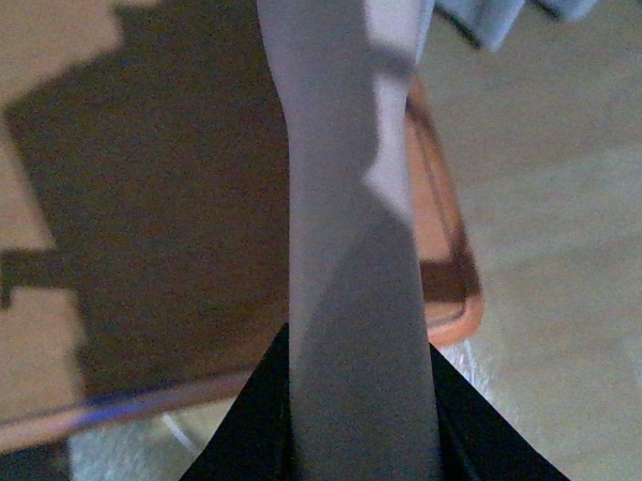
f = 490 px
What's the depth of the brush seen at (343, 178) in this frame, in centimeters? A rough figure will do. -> 9 centimeters
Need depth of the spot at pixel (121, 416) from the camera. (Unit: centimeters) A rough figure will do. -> 18 centimeters
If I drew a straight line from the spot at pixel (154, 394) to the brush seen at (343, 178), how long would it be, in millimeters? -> 134 millimeters
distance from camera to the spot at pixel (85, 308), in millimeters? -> 189 millimeters
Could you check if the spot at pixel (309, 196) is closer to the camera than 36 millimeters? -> nope
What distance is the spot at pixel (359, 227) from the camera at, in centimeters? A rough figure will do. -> 8 centimeters
